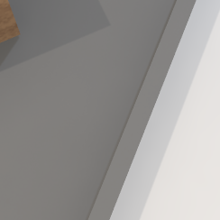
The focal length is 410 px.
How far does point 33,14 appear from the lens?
0.597ft

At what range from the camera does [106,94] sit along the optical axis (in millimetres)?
172

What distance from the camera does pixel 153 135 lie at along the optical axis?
170 mm

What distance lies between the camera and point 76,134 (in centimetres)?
16.6

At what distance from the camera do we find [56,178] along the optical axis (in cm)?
16.0

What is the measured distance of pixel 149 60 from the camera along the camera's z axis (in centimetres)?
17.7
